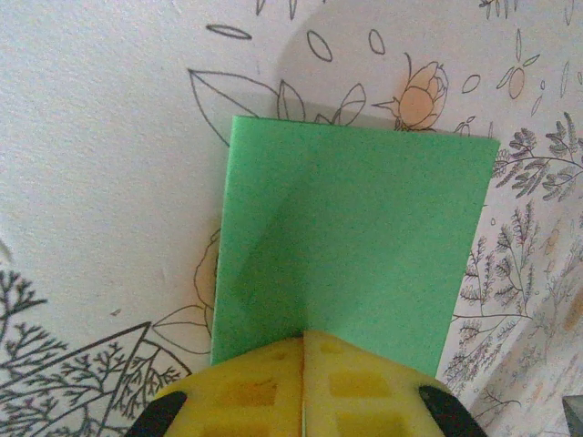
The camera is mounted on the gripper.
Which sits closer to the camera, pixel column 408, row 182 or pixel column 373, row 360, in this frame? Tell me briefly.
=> Looks like pixel column 373, row 360.
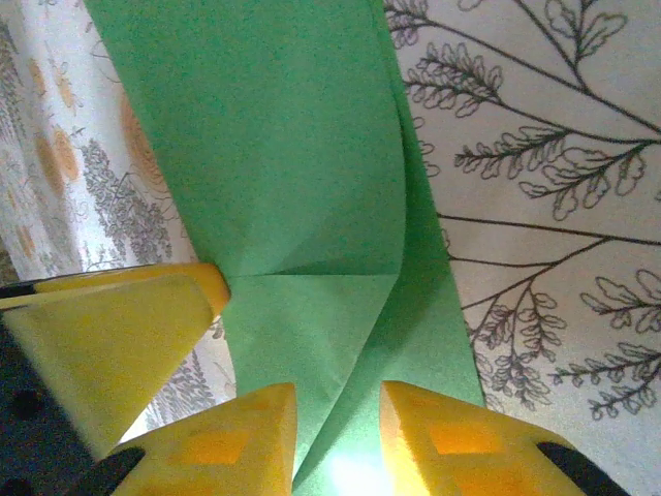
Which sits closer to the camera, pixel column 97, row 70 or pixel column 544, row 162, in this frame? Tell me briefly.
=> Looks like pixel column 544, row 162.
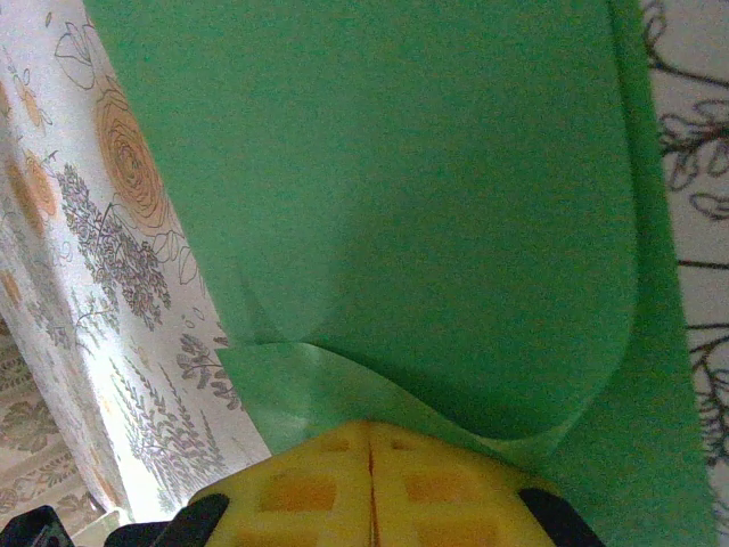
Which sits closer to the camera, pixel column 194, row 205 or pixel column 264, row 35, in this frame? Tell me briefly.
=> Looks like pixel column 264, row 35.
